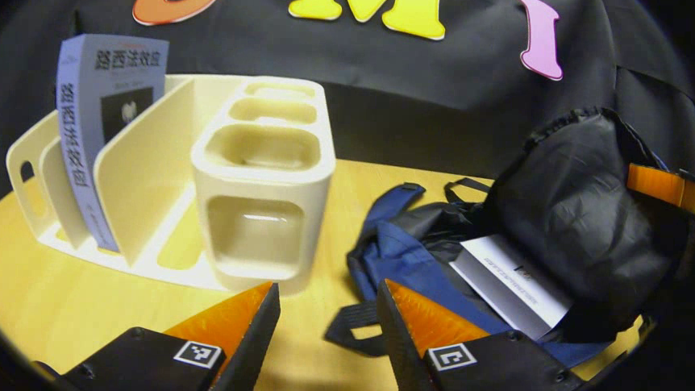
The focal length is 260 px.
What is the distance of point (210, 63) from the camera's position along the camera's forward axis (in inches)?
16.51

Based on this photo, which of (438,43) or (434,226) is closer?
(434,226)

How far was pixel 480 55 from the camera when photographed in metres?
0.450

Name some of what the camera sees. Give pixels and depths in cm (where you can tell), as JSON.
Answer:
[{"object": "bookshelf", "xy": [144, 187], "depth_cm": 20.9}, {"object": "desk", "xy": [63, 293]}, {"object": "white book", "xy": [511, 280], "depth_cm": 23.3}]

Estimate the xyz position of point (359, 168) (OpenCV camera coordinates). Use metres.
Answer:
(0.027, -0.065, 0.548)

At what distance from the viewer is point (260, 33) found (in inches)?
16.12

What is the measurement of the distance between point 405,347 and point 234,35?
60.9cm

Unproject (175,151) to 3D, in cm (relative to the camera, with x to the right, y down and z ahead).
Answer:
(-22.1, -6.1, 27.0)

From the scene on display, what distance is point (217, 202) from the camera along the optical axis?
0.526ft

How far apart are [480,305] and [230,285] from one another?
263mm

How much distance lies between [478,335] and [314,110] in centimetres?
24.2

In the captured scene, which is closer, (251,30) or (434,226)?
(434,226)

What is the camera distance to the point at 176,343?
0.195 feet

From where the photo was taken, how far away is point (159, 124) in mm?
216

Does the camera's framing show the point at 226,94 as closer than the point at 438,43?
Yes

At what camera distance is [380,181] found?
508 mm

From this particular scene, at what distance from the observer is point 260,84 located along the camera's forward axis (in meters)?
0.280

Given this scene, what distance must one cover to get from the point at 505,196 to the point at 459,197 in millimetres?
219
